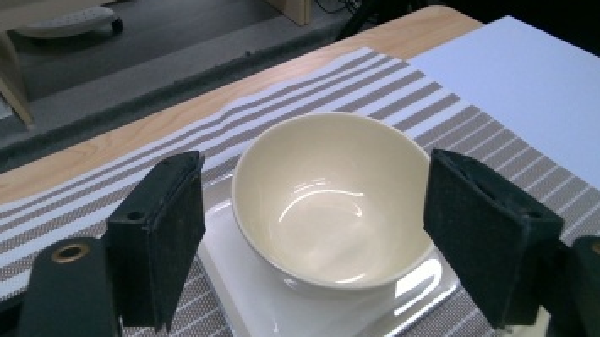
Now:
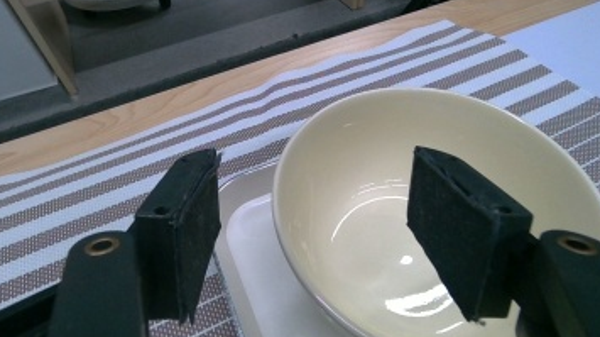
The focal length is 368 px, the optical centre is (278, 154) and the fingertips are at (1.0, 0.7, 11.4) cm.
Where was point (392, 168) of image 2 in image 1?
[317, 170]
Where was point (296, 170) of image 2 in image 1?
[248, 178]
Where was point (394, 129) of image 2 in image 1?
[319, 142]
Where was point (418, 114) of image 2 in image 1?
[333, 130]
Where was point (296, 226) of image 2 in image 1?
[251, 222]
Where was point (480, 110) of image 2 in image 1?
[376, 128]
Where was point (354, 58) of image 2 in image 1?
[293, 83]
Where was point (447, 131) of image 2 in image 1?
[355, 143]
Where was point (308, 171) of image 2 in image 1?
[257, 179]
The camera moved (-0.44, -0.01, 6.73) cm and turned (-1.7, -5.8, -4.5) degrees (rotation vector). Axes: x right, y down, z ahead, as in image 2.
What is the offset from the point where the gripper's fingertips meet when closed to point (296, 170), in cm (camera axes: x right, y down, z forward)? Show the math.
Same point in image 1: (248, 178)
Lens distortion: small
Corrected for the turn = (248, 178) rotated by (1.7, 5.8, 4.5) degrees = (284, 166)
Disparity in x = 284 - 296 = -12 px
Pixels from centre = 284 - 278 = 6 px
Depth = (focal length × move right - pixels from centre × move ahead) / disparity = (368 × (-0.44) - 6 × 6.73) / (-12) = (-161.92 - 40.38) / (-12) = -202.3 / (-12) = 16.9 cm
Right of the camera = (x - centre x) × depth / focal length = (296 - 278) × 16.9 / 368 = 0.8 cm
Down from the camera = (y - centre y) × depth / focal length = (170 - 154) × 16.9 / 368 = 0.7 cm
From the fingertips = (right, down, depth) - fingertips = (0.8, 0.7, 16.9) - (1.0, 0.7, 11.4) = (-0.2, 0.0, 5.5) cm
Between the fingers? no
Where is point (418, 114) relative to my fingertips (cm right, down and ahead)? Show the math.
Same point in image 1: (333, 130)
Lens distortion: small
Corrected for the turn = (333, 130) rotated by (1.7, 5.8, 4.5) degrees = (374, 124)
Disparity in x = 374 - 418 = -44 px
Pixels from centre = 374 - 278 = 96 px
Depth = (focal length × move right - pixels from centre × move ahead) / disparity = (368 × (-0.44) - 96 × 6.73) / (-44) = (-161.92 - 646.08) / (-44) = -808 / (-44) = 18.4 cm
Right of the camera = (x - centre x) × depth / focal length = (418 - 278) × 18.4 / 368 = 7.0 cm
Down from the camera = (y - centre y) × depth / focal length = (114 - 154) × 18.4 / 368 = -2.0 cm
From the fingertips = (right, down, depth) - fingertips = (7.0, -2.0, 18.4) - (1.0, 0.7, 11.4) = (6.0, -2.7, 7.0) cm
Between the fingers? no
